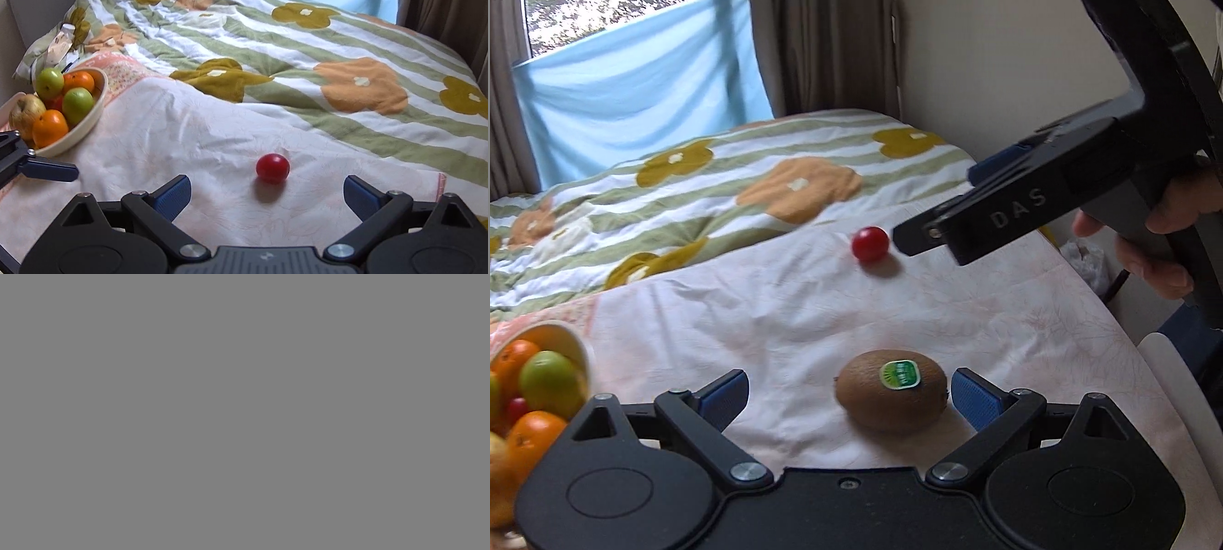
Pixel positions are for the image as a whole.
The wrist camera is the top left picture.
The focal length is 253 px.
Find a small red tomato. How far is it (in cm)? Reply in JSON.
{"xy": [272, 167], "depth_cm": 24.0}
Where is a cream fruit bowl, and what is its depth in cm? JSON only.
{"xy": [93, 110], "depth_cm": 27.8}
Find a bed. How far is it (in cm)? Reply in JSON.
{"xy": [331, 86], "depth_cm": 65.4}
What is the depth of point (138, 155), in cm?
26.8
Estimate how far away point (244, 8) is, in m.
1.02
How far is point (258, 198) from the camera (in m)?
0.24
